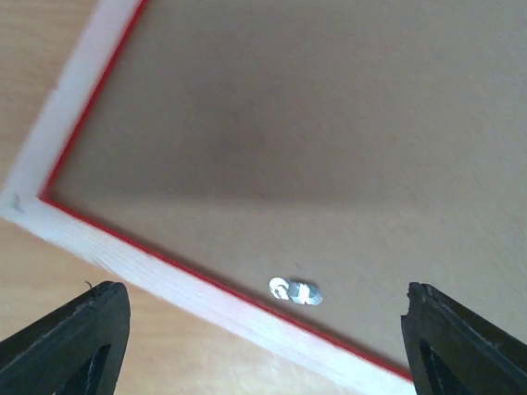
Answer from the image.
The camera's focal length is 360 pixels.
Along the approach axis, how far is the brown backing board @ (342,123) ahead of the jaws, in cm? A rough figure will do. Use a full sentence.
Measured along the approach axis, the fingertips are short of the brown backing board by 10 cm.
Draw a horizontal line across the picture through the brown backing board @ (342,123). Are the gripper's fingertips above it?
No.
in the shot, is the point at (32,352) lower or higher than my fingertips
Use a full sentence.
The point at (32,352) is lower in the shot.
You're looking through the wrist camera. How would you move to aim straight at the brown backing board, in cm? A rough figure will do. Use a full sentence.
For a straight-on approach to the brown backing board, shift the end effector 4 cm to the right and 2 cm up.
